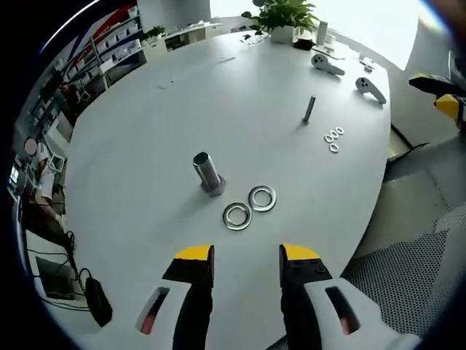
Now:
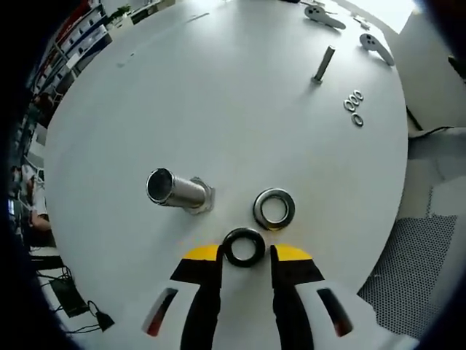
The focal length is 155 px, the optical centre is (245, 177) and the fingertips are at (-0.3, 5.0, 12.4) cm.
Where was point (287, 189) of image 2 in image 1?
[273, 188]
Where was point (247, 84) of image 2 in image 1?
[255, 119]
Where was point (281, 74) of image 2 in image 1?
[280, 115]
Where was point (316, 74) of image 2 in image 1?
[304, 116]
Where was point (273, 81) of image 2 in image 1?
[273, 119]
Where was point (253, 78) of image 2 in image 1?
[260, 116]
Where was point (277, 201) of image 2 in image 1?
[266, 194]
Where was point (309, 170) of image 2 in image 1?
[290, 179]
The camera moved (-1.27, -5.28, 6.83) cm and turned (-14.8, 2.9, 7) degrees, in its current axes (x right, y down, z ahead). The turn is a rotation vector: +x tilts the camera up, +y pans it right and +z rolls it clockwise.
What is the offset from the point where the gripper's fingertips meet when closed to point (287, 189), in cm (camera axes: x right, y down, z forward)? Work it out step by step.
Match in image 1: (273, 188)
Lens distortion: small
With the camera's turn undone = (273, 188) rotated by (14.8, -2.9, -7) degrees = (264, 145)
Disparity in y = 145 - 189 = -44 px
Pixels from centre = 145 - 177 = -32 px
Depth = (focal length * move down - pixels from centre * move ahead) / disparity = (155 * (-5.28) - (-32) * 6.83) / (-44) = (-818.4 - (-218.56)) / (-44) = -599.84 / (-44) = 13.6 cm
Right of the camera = (x - centre x) * depth / focal length = (287 - 245) * 13.6 / 155 = 3.7 cm
Down from the camera = (y - centre y) * depth / focal length = (189 - 177) * 13.6 / 155 = 1.1 cm
Offset = (right, down, depth) - fingertips = (3.7, 1.1, 13.6) - (-0.3, 5.0, 12.4) = (4.0, -3.9, 1.2) cm
Between the fingers? no
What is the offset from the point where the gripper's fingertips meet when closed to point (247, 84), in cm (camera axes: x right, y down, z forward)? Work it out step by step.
Match in image 1: (255, 119)
Lens distortion: too large to triangulate
Depth by eye ~ 16.0 cm
Right of the camera ~ 0.2 cm
Down from the camera ~ -11.1 cm
Offset = (right, down, depth) - fingertips = (0.2, -11.1, 16.0) - (-0.3, 5.0, 12.4) = (0.5, -16.1, 3.6) cm
Between the fingers? no
